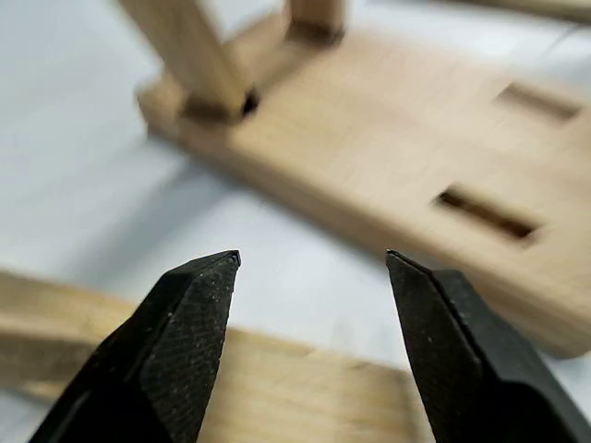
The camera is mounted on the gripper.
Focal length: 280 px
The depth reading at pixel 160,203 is 15 cm.
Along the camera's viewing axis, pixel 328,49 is 18 cm out.
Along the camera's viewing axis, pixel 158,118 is 17 cm out.
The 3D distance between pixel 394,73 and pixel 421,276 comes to 14 cm.
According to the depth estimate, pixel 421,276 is 7 cm from the camera.
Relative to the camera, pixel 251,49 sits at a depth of 18 cm.
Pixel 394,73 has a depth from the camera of 17 cm.
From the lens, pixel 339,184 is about 12 cm away.
